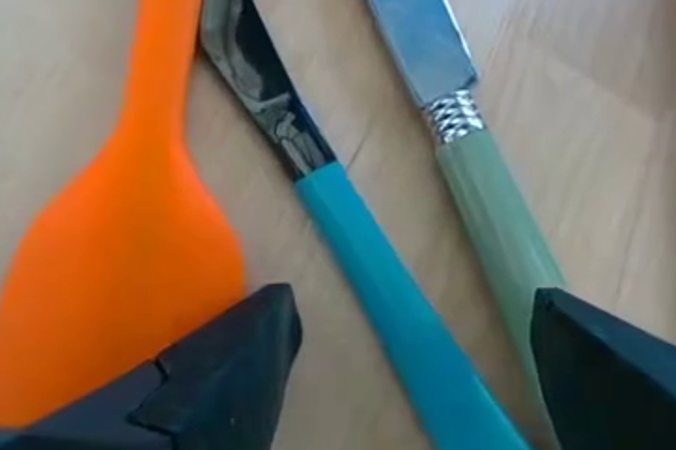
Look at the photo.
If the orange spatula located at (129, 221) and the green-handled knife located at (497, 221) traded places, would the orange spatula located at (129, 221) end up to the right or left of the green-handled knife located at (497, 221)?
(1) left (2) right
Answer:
(2) right
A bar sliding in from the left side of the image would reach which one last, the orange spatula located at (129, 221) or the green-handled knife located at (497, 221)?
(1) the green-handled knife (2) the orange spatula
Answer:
(1) the green-handled knife
